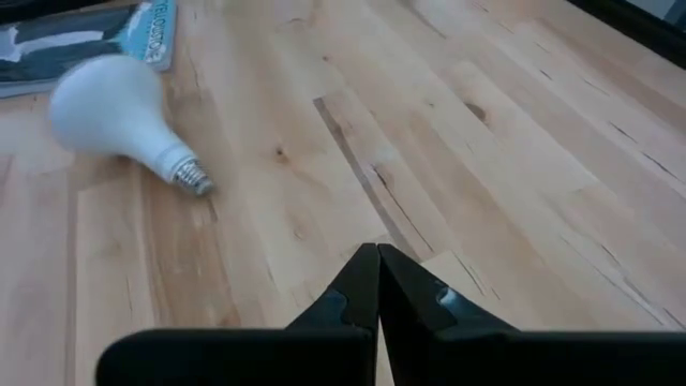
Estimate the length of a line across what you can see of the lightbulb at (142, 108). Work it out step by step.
True span ≈ 7.4 cm
Edges: (126, 156), (155, 73)
Span in the image = √((155 - 126)² + (156 - 73)²) = 88 px
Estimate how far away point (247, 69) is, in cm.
37.9
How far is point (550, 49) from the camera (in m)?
0.380
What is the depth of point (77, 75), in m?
0.254
